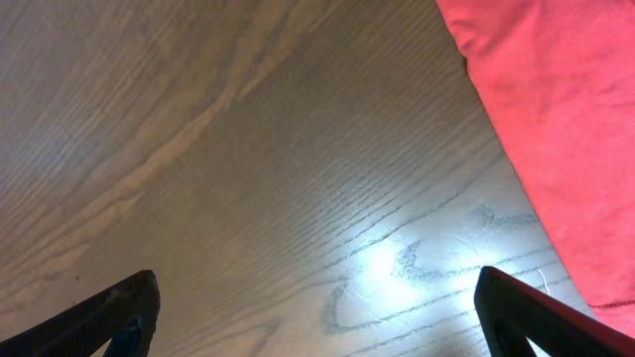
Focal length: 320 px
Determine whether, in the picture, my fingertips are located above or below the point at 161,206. below
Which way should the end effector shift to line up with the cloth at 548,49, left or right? right
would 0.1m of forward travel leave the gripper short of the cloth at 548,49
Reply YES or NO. YES
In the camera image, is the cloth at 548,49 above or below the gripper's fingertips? above
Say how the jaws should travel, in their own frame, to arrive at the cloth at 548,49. 0.146m to the right; 0.061m up; 0.145m forward
